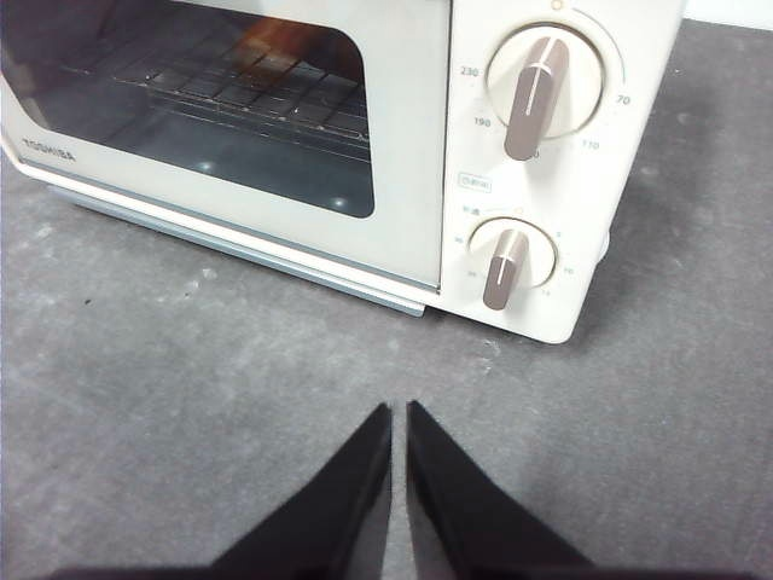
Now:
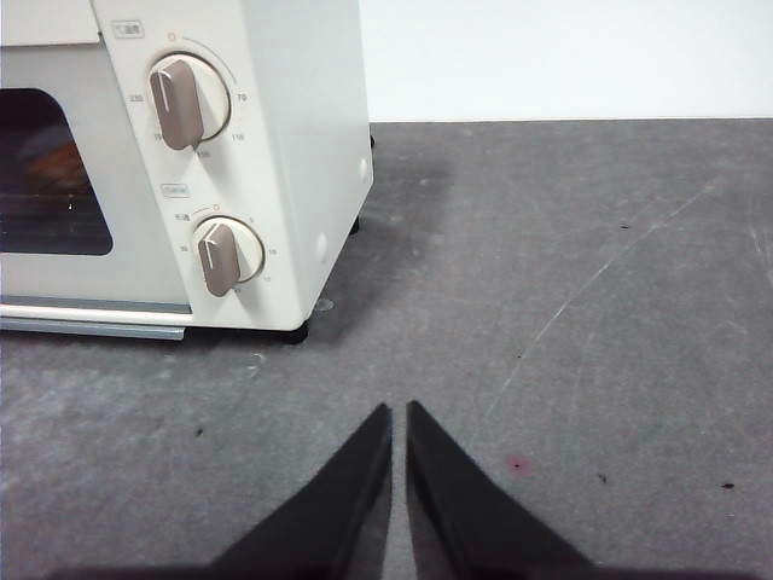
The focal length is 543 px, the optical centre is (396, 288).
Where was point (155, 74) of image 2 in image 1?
[530, 66]
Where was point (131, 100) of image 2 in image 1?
[460, 73]
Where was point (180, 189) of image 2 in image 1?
[482, 182]
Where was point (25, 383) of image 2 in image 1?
[255, 320]
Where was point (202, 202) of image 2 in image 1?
[503, 201]
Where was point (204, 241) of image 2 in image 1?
[502, 256]
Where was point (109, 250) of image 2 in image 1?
[367, 215]
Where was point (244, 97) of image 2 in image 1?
[627, 101]
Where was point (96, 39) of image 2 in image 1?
out of view
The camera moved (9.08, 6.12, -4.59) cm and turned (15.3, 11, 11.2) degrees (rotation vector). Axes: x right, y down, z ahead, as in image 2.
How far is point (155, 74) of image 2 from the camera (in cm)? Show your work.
Same point in image 1: (530, 66)
Lens distortion: small
Without the rotation = (530, 66) rotated by (-15.3, -11, -11.2) degrees = (390, 215)
Parallax in x = 390 - 155 = 235 px
Pixels from centre = 390 - 396 = -6 px
Depth = (focal length · move right - pixels from centre · move ahead) / parallax = (543 · 9.08 - (-6) · (-4.59)) / 235 = (4930.44 - 27.54) / 235 = 4902.9 / 235 = 20.9 cm
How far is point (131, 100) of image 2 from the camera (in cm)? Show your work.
Same point in image 1: (460, 73)
Lens distortion: small
Without the rotation = (460, 73) rotated by (-15.3, -11, -11.2) degrees = (328, 230)
Parallax in x = 328 - 131 = 197 px
Pixels from centre = 328 - 396 = -68 px
Depth = (focal length · move right - pixels from centre · move ahead) / parallax = (543 · 9.08 - (-68) · (-4.59)) / 197 = (4930.44 - 312.12) / 197 = 4618.32 / 197 = 23.4 cm
